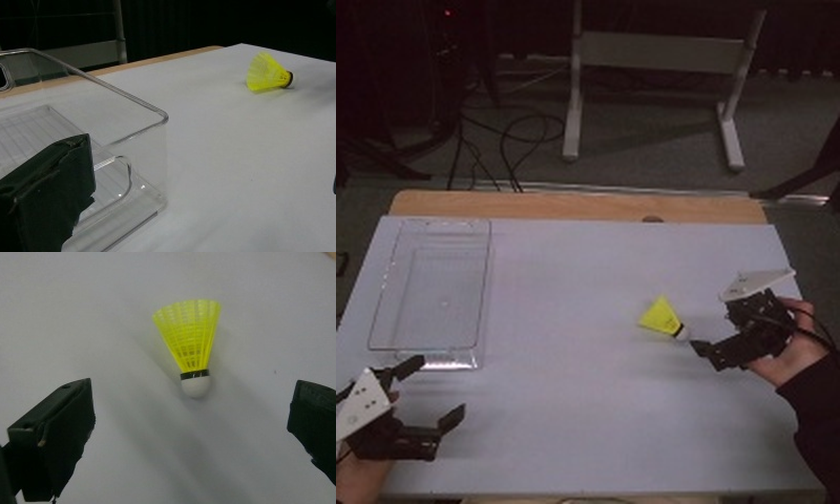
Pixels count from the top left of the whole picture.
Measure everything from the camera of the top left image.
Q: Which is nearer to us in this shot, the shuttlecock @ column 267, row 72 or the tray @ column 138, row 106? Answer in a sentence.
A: Checking the shuttlecock @ column 267, row 72 against the tray @ column 138, row 106, the one with less depth is the tray.
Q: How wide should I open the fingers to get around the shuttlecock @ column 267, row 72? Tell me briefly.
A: The shuttlecock @ column 267, row 72 measures 7.3 cm across.
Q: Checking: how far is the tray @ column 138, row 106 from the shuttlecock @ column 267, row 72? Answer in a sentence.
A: Measured in 3D, the distance from the tray @ column 138, row 106 to the shuttlecock @ column 267, row 72 is 28.2 cm.
